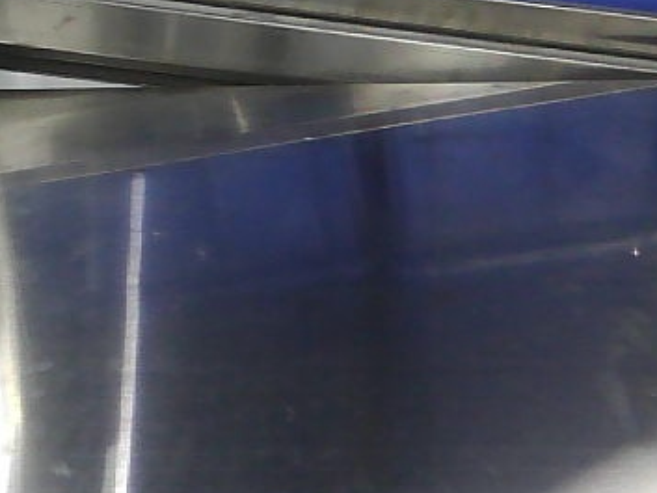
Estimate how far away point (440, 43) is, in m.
0.695
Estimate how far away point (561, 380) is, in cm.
32.4
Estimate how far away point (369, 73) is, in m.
0.670
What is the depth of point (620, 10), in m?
0.717
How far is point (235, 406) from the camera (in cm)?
31.3
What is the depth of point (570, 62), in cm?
69.5
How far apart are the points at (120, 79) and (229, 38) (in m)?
0.128
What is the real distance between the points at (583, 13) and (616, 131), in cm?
10.9
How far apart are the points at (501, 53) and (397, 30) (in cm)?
8.1
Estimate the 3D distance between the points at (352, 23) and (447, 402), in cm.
43.6
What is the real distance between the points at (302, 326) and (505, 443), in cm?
10.2
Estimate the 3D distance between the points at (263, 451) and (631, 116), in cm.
54.5
